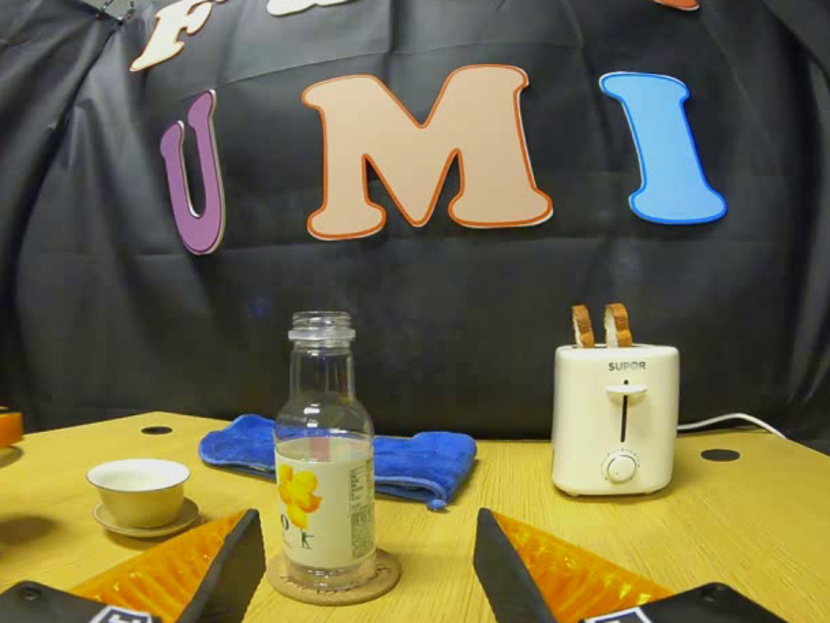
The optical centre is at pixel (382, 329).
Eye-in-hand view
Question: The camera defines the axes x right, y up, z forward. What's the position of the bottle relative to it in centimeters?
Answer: [-3.5, -6.0, 25.0]

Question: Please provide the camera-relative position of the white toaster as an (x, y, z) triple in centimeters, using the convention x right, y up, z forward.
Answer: [22.3, -10.9, 36.5]

